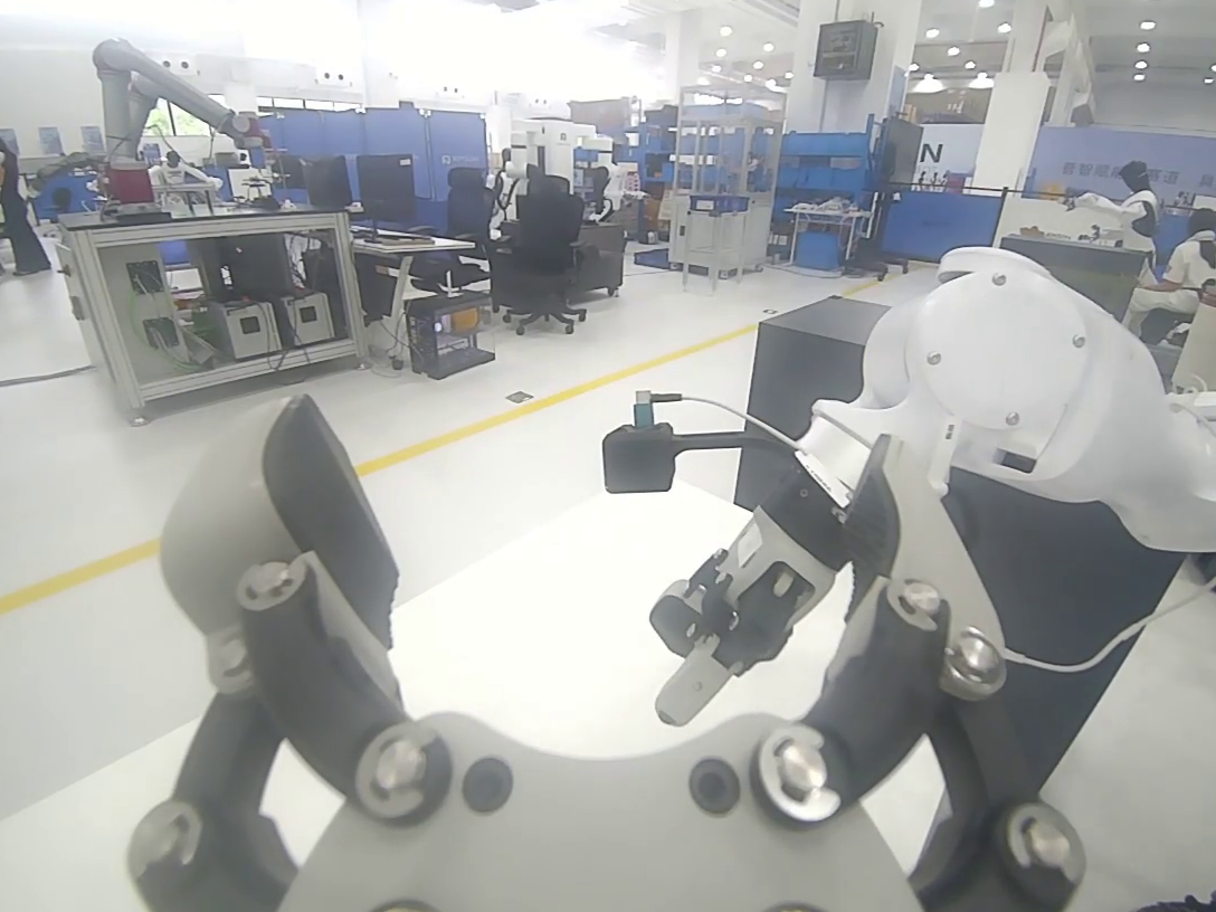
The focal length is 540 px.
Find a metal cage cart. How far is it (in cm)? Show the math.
Location: (725, 151)
Edge pixels: (673, 186), (772, 197)
Size in the image = sqrt((772 - 673)**2 + (197 - 186)**2) = 100 px
Physical size ~ 107.7 cm
Distance from the camera = focal length * physical size / size in the image = 540 * 107.7 / 100 = 581.6 cm
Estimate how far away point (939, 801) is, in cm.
47.6
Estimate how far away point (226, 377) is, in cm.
275.2
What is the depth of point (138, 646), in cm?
140.7
